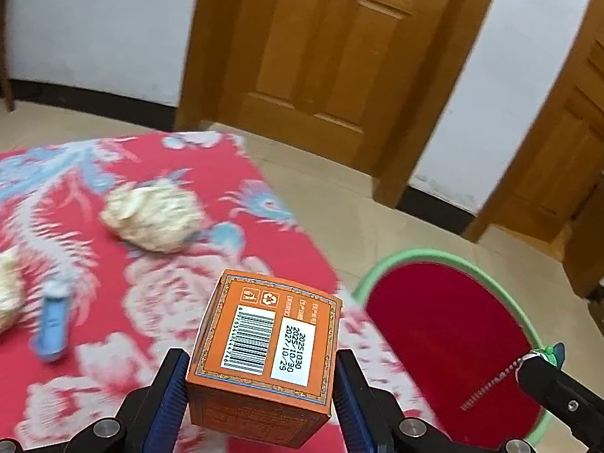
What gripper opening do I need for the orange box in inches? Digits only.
1.7
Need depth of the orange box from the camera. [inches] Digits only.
4.1
